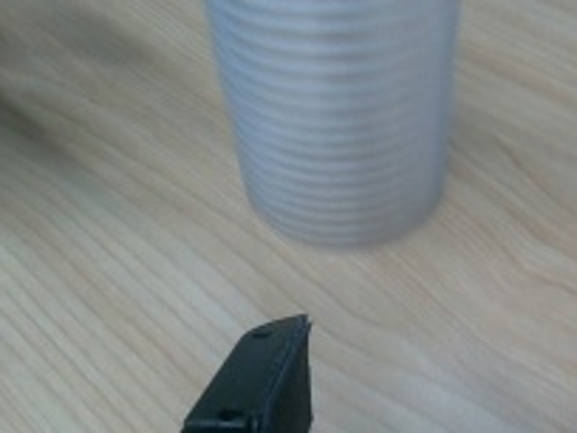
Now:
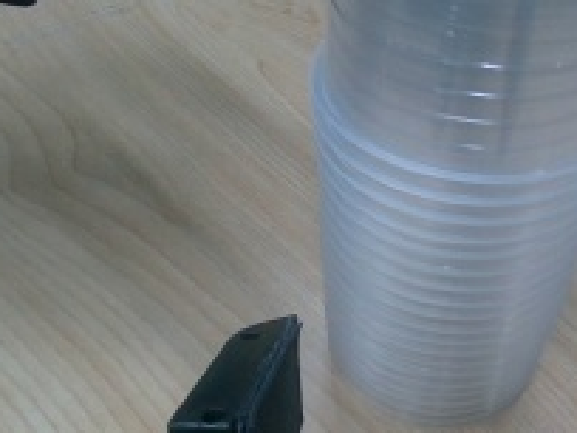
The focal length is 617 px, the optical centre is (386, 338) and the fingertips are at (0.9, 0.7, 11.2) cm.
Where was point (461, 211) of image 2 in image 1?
out of view
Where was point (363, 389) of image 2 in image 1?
[277, 226]
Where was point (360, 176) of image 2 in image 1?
out of view
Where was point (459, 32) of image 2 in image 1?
out of view
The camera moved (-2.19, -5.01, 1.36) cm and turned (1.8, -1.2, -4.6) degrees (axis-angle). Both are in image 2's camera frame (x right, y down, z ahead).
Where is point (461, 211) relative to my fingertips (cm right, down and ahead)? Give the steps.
Same point in image 1: out of view, so can't triangulate
Depth by eye: about 12.0 cm
Right of the camera = (x - centre x) * depth / focal length = (461 - 386) * 12.0 / 617 = 1.5 cm
Down from the camera = (y - centre y) * depth / focal length = (211 - 338) * 12.0 / 617 = -2.5 cm
Offset = (right, down, depth) - fingertips = (1.5, -2.5, 12.0) - (0.9, 0.7, 11.2) = (0.6, -3.2, 0.8) cm
Is that point where the fingertips would close? no
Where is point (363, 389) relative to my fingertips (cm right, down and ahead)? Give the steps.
Same point in image 1: (277, 226)
Lens distortion: small
Without the rotation = (277, 226) rotated by (-1.8, 1.2, 4.6) degrees = (299, 238)
Shift in y = 238 - 389 = -151 px
Pixels from centre = 238 - 338 = -100 px
Depth = (focal length * move down - pixels from centre * move ahead) / shift = (617 * (-5.01) - (-100) * 1.36) / (-151) = (-3091.17 - (-136)) / (-151) = -2955.17 / (-151) = 19.6 cm
Right of the camera = (x - centre x) * depth / focal length = (363 - 386) * 19.6 / 617 = -0.7 cm
Down from the camera = (y - centre y) * depth / focal length = (389 - 338) * 19.6 / 617 = 1.6 cm
Offset = (right, down, depth) - fingertips = (-0.7, 1.6, 19.6) - (0.9, 0.7, 11.2) = (-1.6, 0.9, 8.4) cm
Is that point where the fingertips would close? no
